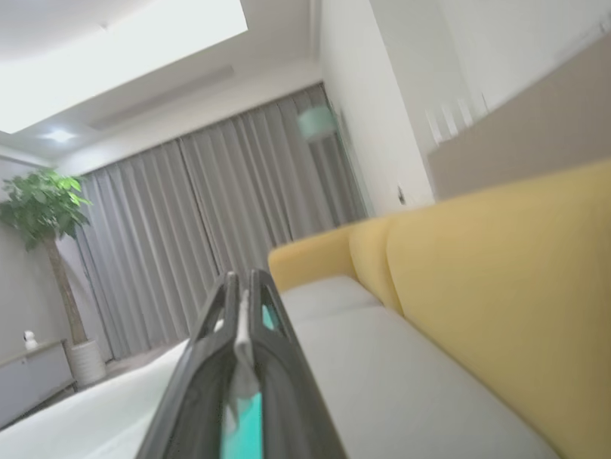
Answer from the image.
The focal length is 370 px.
Let me check the distance from point <101, 348> to point <459, 298>. Measure in meters. Digits only.
3.78
Give the depth of point <101, 348> relative to the camera. Measure in meters. Digits only.
3.53
Out of point <165, 63> and point <177, 265>, which is closer in?
point <165, 63>
At what distance from the camera does point <455, 343> appear (meters)? Digits only.
0.97
dist point <455, 343> to point <177, 265> (meters)? Digits only.
3.26
